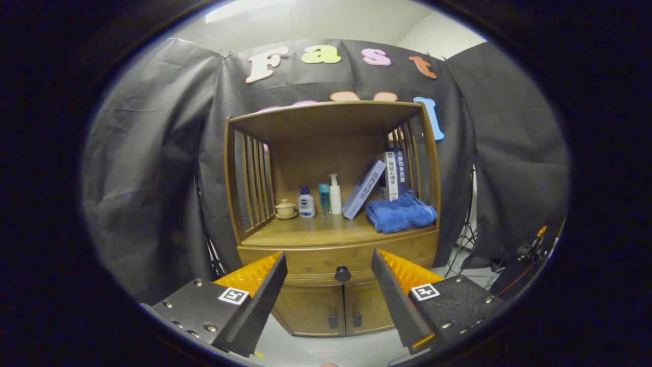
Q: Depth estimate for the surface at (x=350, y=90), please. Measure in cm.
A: approximately 72.8 cm
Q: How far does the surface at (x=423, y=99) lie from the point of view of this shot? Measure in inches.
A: approximately 28.9 in
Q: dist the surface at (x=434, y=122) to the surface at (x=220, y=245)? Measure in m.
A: approximately 1.404 m
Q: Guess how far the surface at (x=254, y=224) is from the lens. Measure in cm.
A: approximately 49.2 cm
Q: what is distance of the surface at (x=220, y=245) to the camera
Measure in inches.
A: approximately 26.7 in
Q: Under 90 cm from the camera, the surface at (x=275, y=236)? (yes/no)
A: yes
